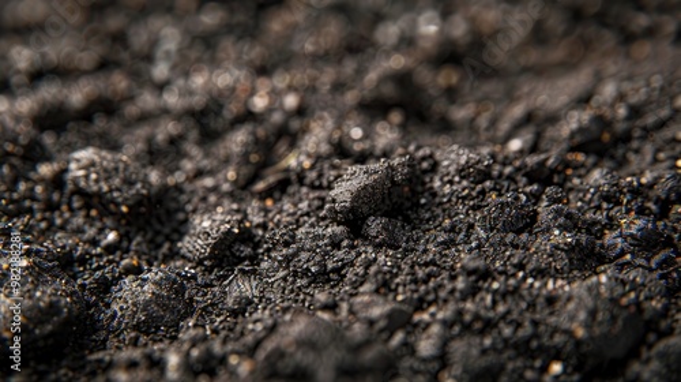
What is the longest measurement of the rock fragment near column 372, row 190?
around 1.8 cm
